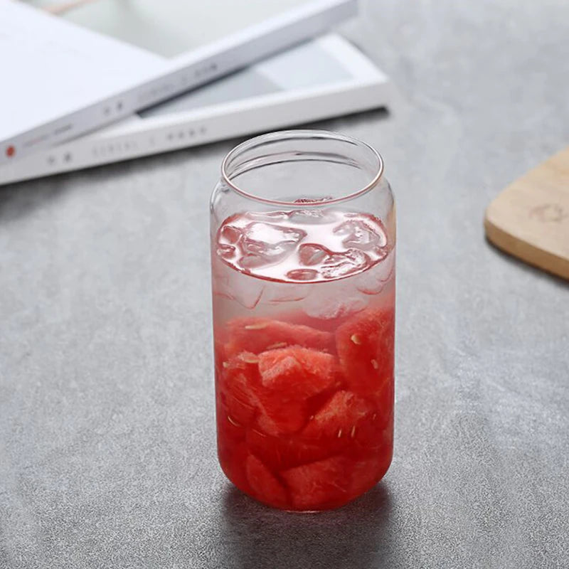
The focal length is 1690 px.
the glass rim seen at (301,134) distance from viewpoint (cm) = 69.6
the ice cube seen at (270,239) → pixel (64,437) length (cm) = 16.1
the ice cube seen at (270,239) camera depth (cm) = 66.8
